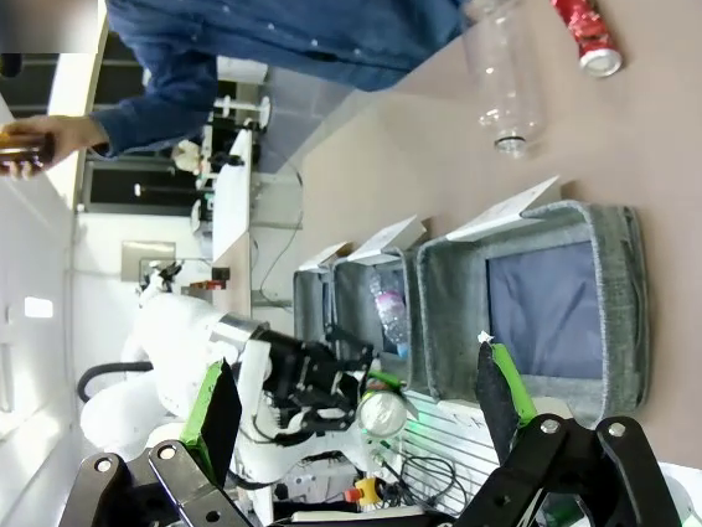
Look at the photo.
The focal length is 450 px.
the basket located at 629,306 vs the spot at 564,335 nearer: basket located at 629,306
the spot at 645,404 distance from viewpoint (meters): 0.361
camera-to-spot at 626,223 distance (meters): 0.370
lens-to-spot at 614,179 distance (meters): 0.404
the spot at 540,9 observed depth (meters): 0.461
the spot at 540,9 distance from the basket located at 629,306 (meters): 0.366
closer: the spot at 426,370 or the spot at 617,135: spot at 617,135
